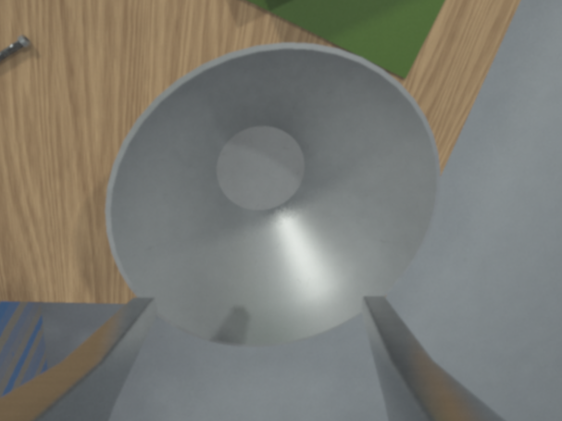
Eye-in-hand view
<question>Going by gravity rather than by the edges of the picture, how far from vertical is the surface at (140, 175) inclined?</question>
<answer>28 degrees</answer>
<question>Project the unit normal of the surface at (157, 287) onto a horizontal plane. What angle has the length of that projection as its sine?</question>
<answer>67 degrees</answer>
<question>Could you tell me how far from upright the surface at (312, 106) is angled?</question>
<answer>36 degrees</answer>
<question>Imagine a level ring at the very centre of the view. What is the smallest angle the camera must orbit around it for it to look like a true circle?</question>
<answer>30 degrees</answer>
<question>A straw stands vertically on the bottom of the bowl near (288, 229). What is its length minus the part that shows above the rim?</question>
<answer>2.7 inches</answer>
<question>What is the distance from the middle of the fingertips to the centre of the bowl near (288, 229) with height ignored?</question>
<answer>0.8 inches</answer>
